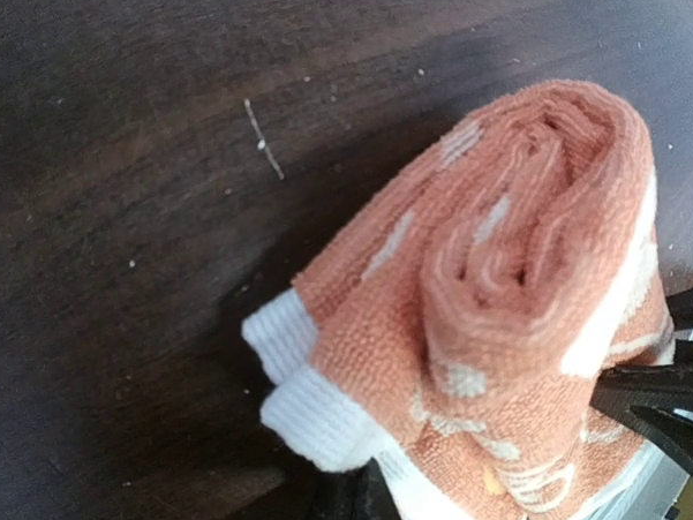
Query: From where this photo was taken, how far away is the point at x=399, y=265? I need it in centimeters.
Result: 6.8
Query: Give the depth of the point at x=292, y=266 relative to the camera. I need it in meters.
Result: 0.082
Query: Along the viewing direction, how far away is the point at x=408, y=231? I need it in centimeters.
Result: 7.1
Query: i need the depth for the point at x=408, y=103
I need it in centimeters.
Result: 9.0
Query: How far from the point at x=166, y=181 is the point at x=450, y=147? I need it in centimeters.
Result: 5.8
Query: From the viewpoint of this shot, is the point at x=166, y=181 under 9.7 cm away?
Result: yep
